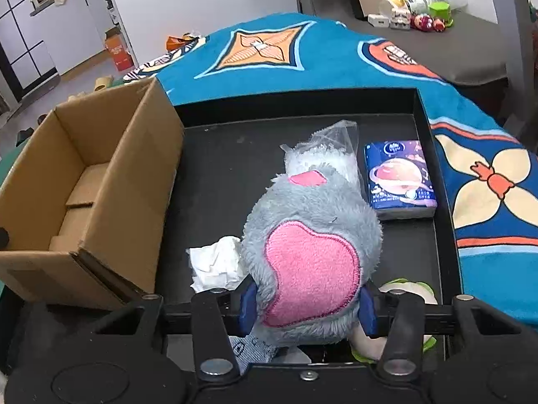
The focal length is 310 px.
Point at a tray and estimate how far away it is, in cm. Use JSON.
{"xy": [231, 153], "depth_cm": 31.5}
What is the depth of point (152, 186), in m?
0.236
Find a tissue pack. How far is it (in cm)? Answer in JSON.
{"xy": [400, 191], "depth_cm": 23.1}
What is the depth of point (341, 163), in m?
0.232
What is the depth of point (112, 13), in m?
1.253
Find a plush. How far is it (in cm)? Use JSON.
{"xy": [312, 235], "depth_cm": 12.2}
